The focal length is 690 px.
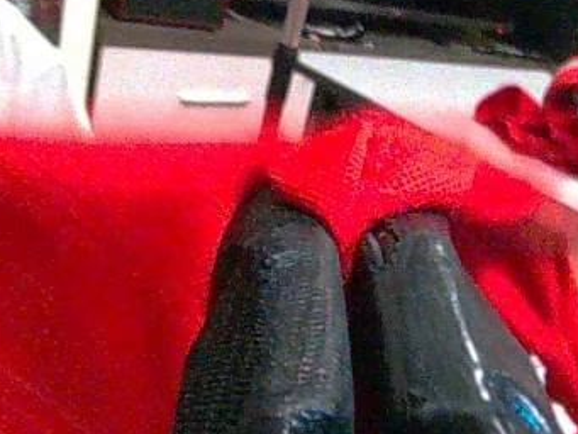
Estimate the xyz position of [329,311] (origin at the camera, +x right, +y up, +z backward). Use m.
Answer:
(0.004, -0.009, -0.065)

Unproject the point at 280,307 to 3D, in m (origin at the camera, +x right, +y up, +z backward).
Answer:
(-0.001, -0.008, -0.063)

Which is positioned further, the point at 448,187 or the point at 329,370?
the point at 448,187

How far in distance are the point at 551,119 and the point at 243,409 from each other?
0.818 metres

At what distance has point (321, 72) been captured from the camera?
920 mm

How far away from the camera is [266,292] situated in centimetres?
6.4

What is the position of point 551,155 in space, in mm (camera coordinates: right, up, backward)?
(304, 72, -796)

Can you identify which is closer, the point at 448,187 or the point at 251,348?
the point at 251,348

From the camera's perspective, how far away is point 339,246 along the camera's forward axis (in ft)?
0.239

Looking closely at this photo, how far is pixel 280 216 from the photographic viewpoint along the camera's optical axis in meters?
0.073

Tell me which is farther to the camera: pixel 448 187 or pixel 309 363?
pixel 448 187

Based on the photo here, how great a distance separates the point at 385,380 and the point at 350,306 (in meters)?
0.011

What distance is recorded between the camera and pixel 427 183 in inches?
3.27

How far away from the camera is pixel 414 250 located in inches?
2.83

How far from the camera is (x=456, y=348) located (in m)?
0.063

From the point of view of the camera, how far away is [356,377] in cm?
6.8

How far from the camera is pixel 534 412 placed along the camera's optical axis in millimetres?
62

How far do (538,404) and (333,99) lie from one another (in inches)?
34.50

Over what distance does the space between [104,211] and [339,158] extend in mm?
43
